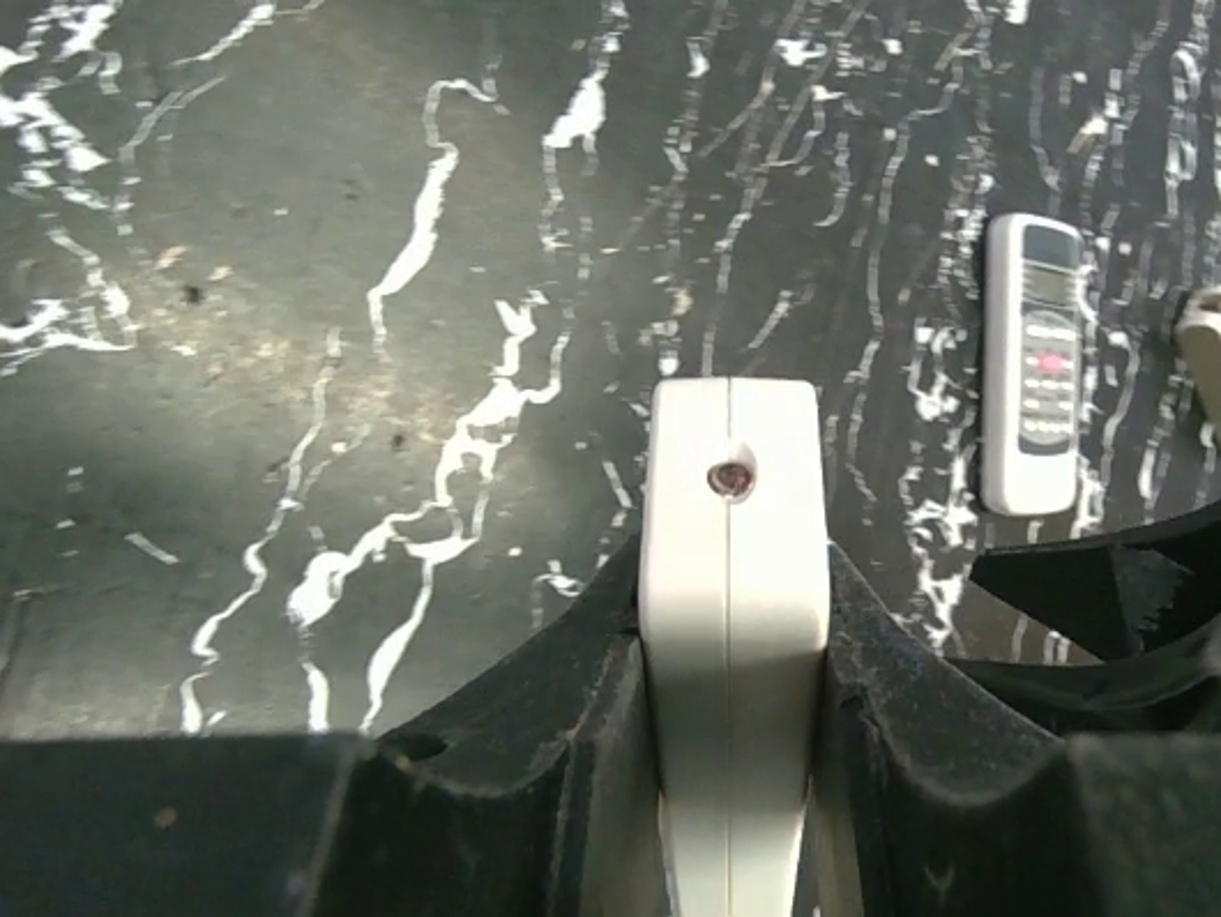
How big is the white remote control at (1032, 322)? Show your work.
Actual size ≈ 13.3 cm
Opposite edges: (1027, 515), (1036, 216)
Apparent size = sqrt((1036 - 1027)^2 + (515 - 216)^2) = 299 px
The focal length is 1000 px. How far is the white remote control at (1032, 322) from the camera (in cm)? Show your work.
Depth = focal length * actual size / apparent size = 1000 * 13.3 / 299 = 44.5 cm
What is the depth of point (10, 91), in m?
0.22
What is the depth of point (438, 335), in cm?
28.8
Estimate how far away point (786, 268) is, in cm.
37.2
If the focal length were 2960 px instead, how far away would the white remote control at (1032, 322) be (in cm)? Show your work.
Depth = focal length * actual size / apparent size = 2960 * 13.3 / 299 = 131.7 cm
